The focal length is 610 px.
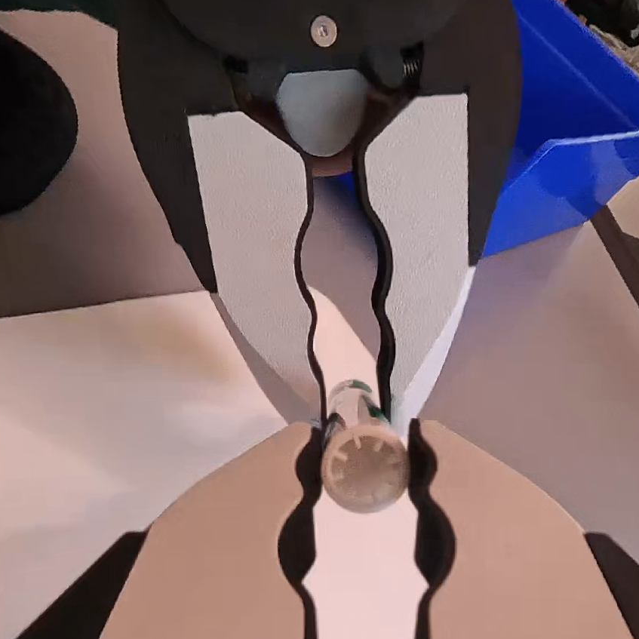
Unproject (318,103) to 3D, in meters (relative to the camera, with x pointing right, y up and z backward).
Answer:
(0.002, 0.054, -0.185)

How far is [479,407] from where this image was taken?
0.323 metres

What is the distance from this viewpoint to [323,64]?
0.162m

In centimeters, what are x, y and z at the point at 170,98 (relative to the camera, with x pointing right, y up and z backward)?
(-3.3, 4.7, -16.1)

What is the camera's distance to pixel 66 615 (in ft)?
0.248

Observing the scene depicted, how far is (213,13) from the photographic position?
15.6 cm

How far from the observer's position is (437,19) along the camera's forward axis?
15.8cm

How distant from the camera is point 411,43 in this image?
15.9cm

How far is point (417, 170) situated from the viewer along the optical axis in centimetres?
16.6

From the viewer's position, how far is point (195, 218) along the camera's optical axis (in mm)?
165

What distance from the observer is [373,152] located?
0.165m
